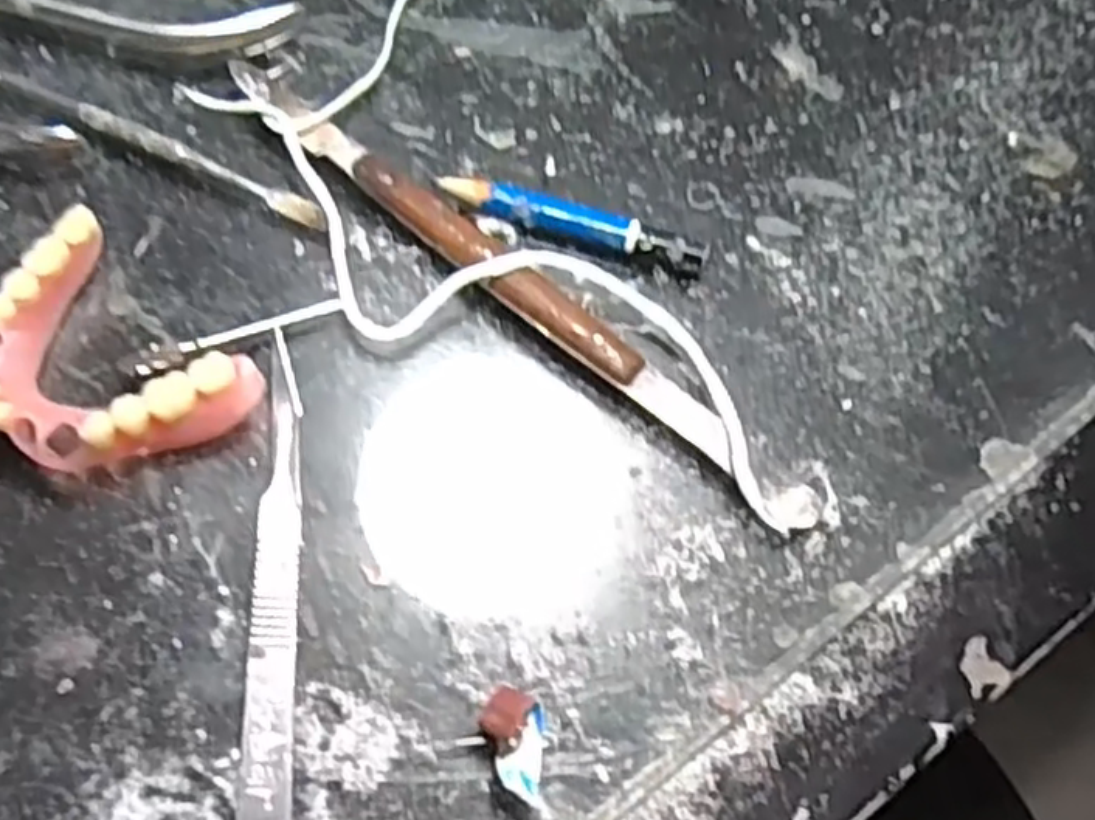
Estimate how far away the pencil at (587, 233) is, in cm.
24.9
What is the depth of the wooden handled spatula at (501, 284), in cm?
24.3
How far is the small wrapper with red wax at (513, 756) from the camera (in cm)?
20.4
